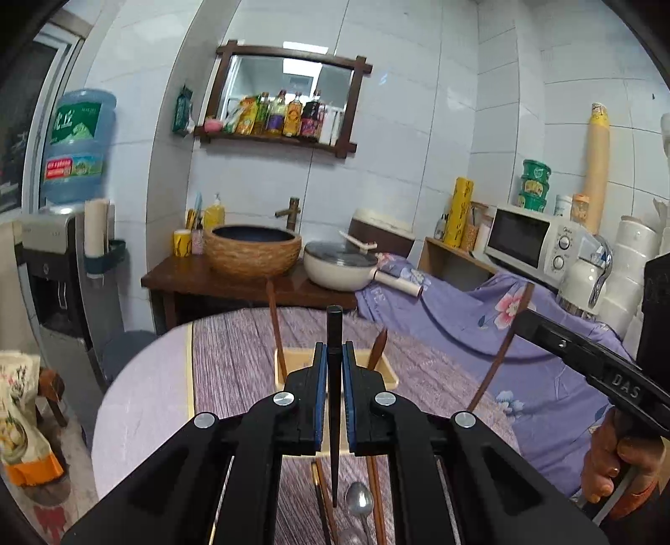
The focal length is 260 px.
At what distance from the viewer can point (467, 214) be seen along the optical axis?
1.183m

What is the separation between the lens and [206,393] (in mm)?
377

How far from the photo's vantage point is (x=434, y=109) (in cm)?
115.4

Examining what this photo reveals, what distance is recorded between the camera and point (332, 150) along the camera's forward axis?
111.7 centimetres

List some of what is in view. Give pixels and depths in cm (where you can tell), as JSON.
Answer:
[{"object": "water dispenser", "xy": [58, 268]}, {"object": "round table", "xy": [235, 348], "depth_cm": 51.1}, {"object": "woven basin", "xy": [252, 252], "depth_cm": 81.7}, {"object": "white pan", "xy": [340, 266], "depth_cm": 87.0}, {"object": "metal spoon", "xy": [359, 505]}, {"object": "wooden spoon", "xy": [378, 347], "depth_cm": 32.5}]

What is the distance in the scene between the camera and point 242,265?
83.1 cm

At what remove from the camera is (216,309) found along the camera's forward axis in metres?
1.013

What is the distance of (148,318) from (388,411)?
110.1 cm

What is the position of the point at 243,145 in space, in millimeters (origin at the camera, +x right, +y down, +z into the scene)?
(-432, -603, 1068)

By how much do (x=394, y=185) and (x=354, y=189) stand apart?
21.9 cm

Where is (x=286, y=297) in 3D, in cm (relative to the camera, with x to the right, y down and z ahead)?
(-16.2, 8.4, 84.7)

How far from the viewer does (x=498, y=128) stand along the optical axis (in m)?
1.023

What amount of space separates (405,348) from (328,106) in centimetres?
106.5

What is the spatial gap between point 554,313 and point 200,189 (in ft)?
4.992

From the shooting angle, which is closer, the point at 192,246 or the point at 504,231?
the point at 504,231

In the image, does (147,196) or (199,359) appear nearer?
(199,359)

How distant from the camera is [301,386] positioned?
8.6 cm

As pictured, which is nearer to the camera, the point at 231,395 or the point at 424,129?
the point at 231,395
